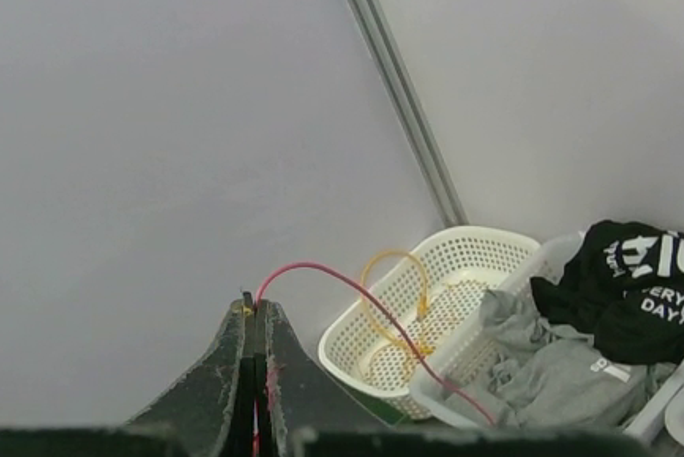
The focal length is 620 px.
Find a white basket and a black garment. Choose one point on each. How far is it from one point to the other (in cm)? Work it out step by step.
White basket: at (466, 258), depth ≈ 106.8 cm
Black garment: at (645, 288), depth ≈ 69.1 cm
Offset across the image ≈ 8.2 cm
Depth offset = 106.8 - 69.1 = 37.7 cm
Distance = sqrt(offset across the image^2 + depth offset^2) = sqrt(8.2^2 + 37.7^2) = 38.6 cm
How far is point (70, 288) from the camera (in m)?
0.80
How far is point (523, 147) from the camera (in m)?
0.87
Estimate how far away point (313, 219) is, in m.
0.96
